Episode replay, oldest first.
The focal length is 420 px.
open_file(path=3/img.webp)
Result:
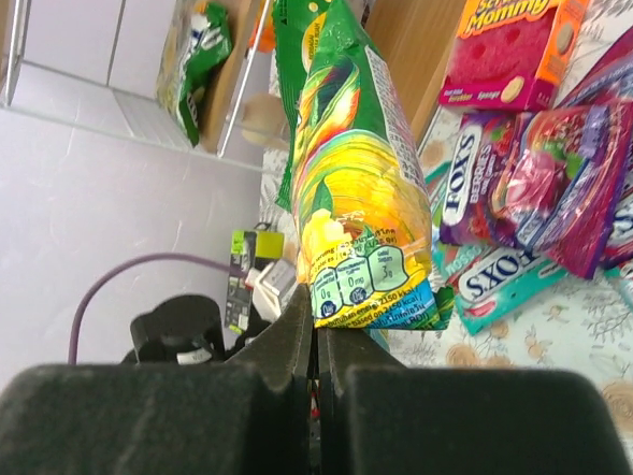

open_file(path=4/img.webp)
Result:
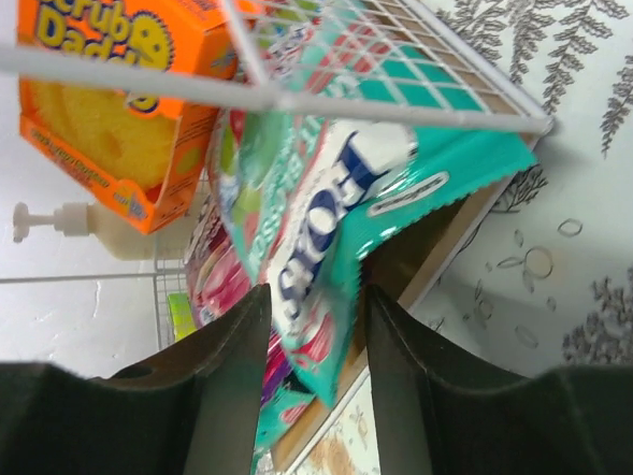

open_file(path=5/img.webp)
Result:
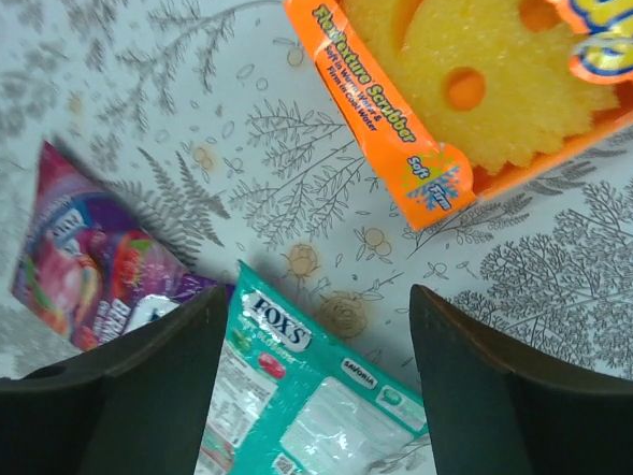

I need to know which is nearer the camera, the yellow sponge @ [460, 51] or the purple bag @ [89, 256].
the yellow sponge
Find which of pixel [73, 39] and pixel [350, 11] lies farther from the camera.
pixel [73, 39]
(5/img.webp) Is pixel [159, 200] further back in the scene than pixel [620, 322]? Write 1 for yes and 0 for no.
1
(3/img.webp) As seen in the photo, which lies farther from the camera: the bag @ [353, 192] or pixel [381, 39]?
pixel [381, 39]
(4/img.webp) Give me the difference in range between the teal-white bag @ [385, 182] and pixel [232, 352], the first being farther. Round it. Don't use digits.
four centimetres
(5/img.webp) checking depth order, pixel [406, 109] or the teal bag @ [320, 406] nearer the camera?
pixel [406, 109]
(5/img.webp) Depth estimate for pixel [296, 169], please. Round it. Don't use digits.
twenty-two centimetres
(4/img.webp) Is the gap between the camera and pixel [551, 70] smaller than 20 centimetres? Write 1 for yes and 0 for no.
1
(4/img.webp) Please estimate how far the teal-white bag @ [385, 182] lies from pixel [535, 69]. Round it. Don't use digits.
five centimetres
